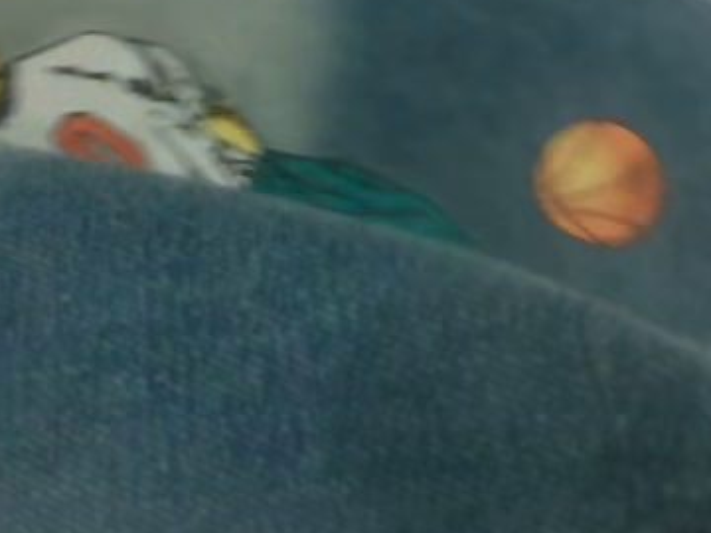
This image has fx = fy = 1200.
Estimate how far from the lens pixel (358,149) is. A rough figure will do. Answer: 29 centimetres.
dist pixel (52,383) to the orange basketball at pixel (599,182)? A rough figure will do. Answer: 19 centimetres.
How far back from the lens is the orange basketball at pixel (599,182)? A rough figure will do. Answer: 29 centimetres.
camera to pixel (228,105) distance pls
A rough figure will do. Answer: 29 centimetres.
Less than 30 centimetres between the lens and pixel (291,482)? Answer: Yep.
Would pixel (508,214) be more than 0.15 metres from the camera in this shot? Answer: Yep.
